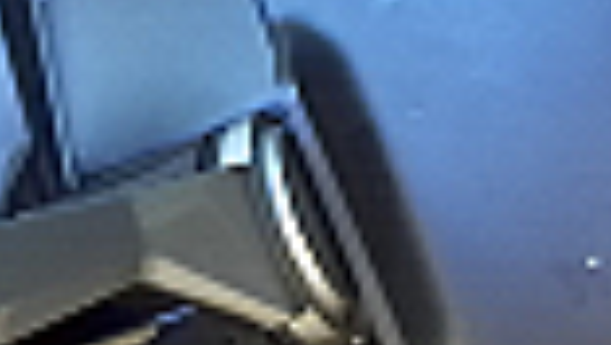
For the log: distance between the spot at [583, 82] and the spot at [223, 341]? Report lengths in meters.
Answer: It's about 0.228 meters.
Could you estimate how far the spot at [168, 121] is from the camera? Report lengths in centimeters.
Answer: I'd estimate 48.4 centimeters.
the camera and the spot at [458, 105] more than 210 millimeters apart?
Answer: yes
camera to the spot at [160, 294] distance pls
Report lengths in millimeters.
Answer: The spot at [160, 294] sits about 279 millimeters away.
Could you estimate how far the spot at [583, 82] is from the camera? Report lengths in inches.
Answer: 14.8 inches.
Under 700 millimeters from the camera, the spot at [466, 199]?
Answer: yes
